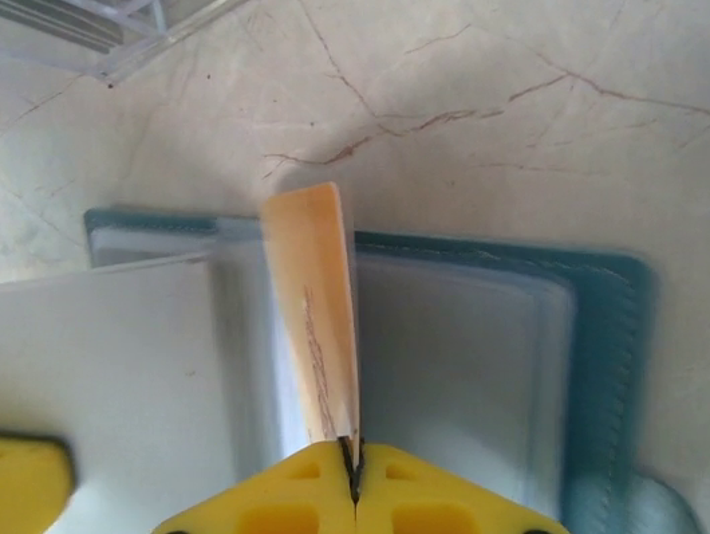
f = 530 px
The spot at (452, 412) appears at a camera distance of 11.0 centimeters.
The camera is separated from the spot at (611, 439) by 9.5 centimeters.
In camera coordinates, the spot at (355, 498) has a depth of 7.0 centimeters.
The picture puts the spot at (627, 322) at a depth of 8.9 centimeters.
The front-to-back separation from the spot at (521, 531) back to the spot at (520, 226) is 3.5 centimeters.
